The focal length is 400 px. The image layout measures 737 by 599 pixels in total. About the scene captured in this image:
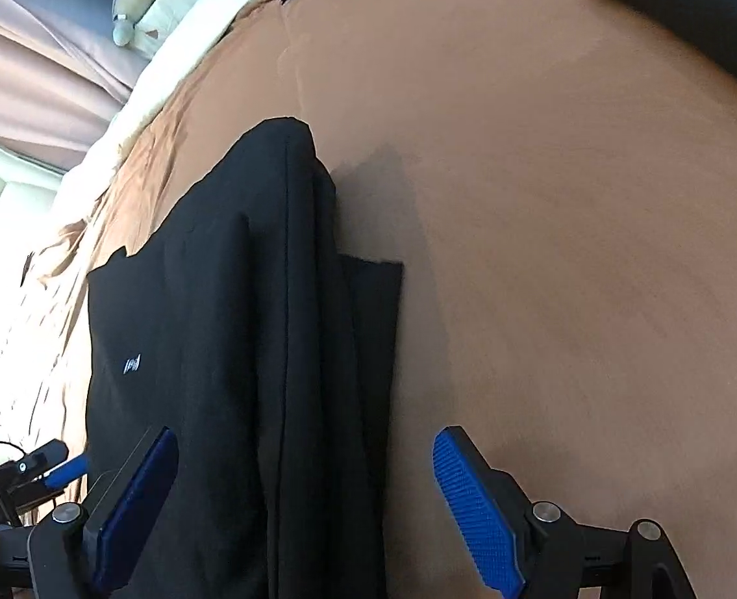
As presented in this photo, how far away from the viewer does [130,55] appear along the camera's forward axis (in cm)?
104.7

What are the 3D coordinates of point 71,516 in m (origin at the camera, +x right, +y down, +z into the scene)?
(-0.059, 0.045, 0.058)

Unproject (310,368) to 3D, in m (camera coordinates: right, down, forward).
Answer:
(-0.022, 0.026, 0.155)

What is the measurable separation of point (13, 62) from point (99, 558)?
1626 mm

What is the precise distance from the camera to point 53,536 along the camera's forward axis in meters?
0.051

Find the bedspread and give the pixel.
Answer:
(601, 276)

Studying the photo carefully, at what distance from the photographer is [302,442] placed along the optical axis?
140 mm

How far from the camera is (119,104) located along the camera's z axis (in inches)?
44.28

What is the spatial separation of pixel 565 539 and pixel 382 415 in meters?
0.118

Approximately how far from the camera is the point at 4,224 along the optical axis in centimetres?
107.5

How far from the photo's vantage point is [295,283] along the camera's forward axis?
17.0 centimetres

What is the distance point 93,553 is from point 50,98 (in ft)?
5.303

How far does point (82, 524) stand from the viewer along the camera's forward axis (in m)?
0.058

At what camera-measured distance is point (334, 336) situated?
17.4 cm
